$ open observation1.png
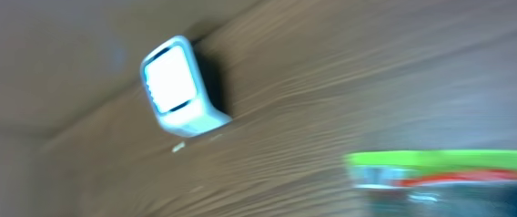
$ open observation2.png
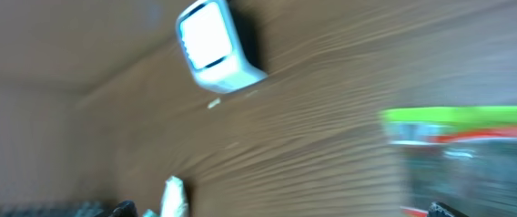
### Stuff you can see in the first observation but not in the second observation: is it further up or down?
up

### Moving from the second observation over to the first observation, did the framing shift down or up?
up

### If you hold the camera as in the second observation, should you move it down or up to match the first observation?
up

